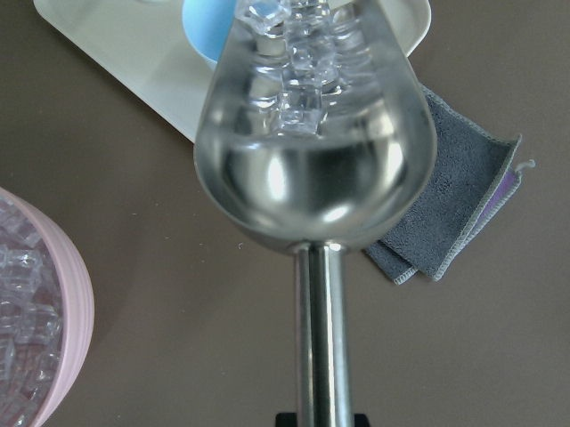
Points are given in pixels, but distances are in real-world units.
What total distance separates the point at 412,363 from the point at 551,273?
0.129m

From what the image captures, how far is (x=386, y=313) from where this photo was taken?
326 mm

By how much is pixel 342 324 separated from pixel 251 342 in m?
0.244

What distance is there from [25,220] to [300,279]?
0.260 m

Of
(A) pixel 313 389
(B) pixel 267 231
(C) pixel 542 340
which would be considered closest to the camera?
(A) pixel 313 389

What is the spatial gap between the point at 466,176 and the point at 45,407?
33.1 cm

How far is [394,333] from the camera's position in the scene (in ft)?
1.063

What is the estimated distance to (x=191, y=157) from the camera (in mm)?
353

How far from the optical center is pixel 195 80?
35.7 centimetres

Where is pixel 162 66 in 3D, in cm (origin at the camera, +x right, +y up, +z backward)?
(-10.8, 12.8, -36.1)

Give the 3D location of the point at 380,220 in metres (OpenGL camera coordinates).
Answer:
(0.028, -0.002, -0.120)

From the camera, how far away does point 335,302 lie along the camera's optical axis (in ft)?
0.339

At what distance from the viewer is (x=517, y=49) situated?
0.343m

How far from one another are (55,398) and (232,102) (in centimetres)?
22.7

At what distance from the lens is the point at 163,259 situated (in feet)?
1.128

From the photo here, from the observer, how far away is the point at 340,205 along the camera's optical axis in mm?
117

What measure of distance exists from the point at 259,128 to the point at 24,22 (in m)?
0.373

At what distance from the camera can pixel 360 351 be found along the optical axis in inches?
12.77

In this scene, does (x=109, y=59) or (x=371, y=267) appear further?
(x=109, y=59)

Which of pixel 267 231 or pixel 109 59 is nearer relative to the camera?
pixel 267 231

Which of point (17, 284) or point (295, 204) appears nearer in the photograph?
point (295, 204)

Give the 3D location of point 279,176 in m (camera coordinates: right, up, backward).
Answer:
(-0.002, 0.011, -0.122)

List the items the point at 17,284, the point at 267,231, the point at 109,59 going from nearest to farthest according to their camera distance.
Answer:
the point at 267,231 → the point at 17,284 → the point at 109,59
